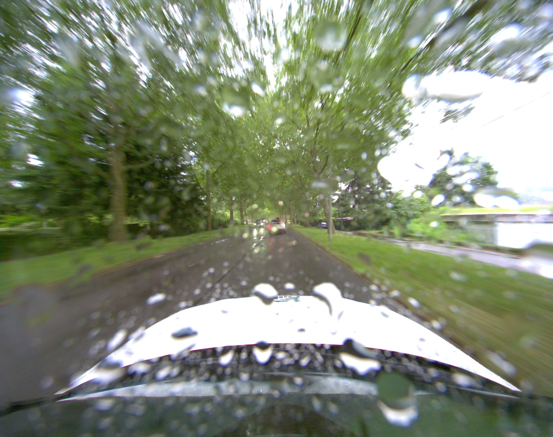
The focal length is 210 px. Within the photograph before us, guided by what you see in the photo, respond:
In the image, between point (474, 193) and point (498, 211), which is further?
point (474, 193)

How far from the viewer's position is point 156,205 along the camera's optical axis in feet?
71.1

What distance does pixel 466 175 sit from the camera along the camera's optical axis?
113 ft

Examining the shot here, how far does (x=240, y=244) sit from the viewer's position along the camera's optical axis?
13189 millimetres

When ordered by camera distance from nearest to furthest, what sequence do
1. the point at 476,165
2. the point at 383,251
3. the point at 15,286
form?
the point at 15,286
the point at 383,251
the point at 476,165

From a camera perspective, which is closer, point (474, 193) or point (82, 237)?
point (82, 237)

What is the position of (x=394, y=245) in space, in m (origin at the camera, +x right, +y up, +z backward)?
(6.36, -1.54, -11.57)

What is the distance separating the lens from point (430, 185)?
4147cm

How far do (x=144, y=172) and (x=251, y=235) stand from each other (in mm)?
11964

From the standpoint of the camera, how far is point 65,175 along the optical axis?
13841 millimetres

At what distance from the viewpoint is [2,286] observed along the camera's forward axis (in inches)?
175

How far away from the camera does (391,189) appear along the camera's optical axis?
94.3ft

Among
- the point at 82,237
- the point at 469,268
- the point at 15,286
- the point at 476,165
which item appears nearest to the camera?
the point at 15,286

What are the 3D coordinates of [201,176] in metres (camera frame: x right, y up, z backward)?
(-11.92, 6.02, -31.11)

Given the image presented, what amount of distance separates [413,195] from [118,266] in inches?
1440

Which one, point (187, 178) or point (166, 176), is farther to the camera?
point (187, 178)

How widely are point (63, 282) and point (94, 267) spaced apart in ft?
4.04

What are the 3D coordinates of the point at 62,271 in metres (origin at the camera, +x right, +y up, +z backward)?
(-6.13, -1.50, -5.83)

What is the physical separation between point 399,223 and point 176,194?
32.4 metres

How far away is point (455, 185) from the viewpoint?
124 feet

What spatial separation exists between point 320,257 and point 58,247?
55.2 ft

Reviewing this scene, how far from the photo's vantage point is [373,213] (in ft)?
90.5

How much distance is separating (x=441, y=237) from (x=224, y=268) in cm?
1569
